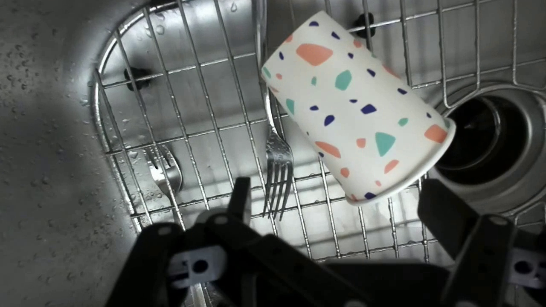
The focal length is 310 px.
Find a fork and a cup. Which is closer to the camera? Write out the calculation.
Fork: pixel (279, 157), depth ≈ 26.9 cm
Cup: pixel (358, 111), depth ≈ 18.0 cm
Depths: 18.0 < 26.9
Closer: cup
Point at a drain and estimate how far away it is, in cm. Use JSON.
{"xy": [474, 132], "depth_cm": 33.7}
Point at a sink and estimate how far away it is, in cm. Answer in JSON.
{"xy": [47, 127], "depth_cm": 23.2}
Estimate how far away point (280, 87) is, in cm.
19.8
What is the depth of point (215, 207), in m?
0.306
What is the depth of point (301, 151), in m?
0.286
